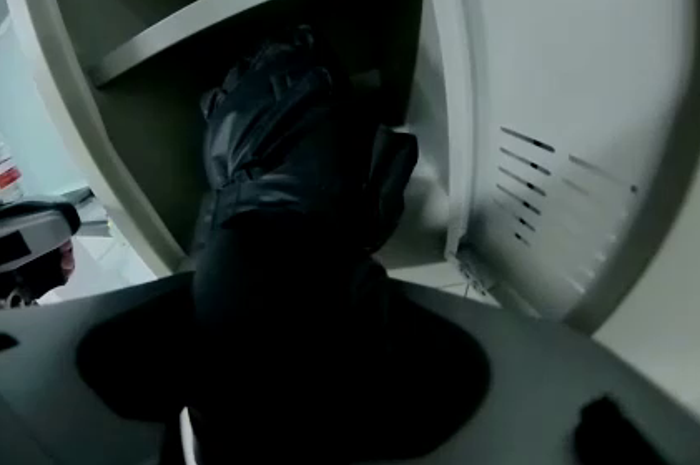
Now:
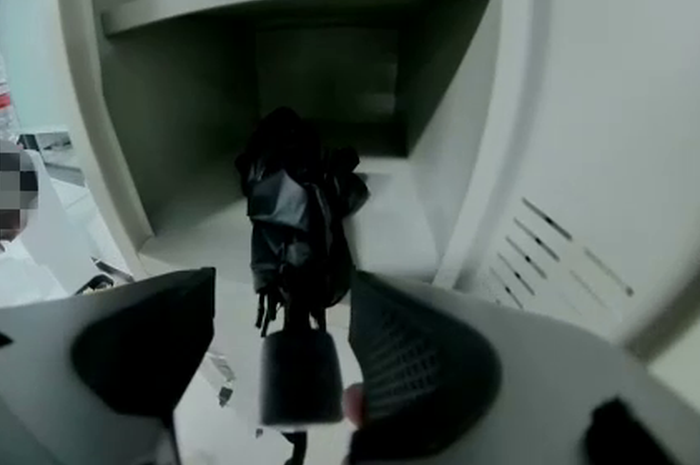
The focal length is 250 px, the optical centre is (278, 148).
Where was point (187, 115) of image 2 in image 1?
[189, 141]
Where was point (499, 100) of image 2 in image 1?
[449, 46]
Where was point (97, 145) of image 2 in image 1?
[115, 186]
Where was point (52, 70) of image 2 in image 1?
[59, 129]
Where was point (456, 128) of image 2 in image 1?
[434, 85]
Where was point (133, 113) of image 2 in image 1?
[140, 151]
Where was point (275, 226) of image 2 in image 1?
moved
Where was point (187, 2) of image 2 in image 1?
[162, 39]
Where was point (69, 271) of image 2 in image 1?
hidden
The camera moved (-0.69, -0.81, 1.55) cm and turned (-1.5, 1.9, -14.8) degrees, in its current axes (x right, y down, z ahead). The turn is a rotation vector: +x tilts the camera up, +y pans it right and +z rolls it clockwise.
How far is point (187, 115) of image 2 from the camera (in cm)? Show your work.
Same point in image 1: (189, 141)
Lens distortion: small
Without the rotation = (189, 141) rotated by (1.5, -1.9, 14.8) degrees = (185, 110)
Shift in y = 110 − 115 = -5 px, too small to triangulate
Estimated depth ≈ 31.5 cm
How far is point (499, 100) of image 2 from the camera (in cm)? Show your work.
Same point in image 1: (449, 46)
Lens distortion: too large to triangulate
Estimated depth ≈ 8.2 cm
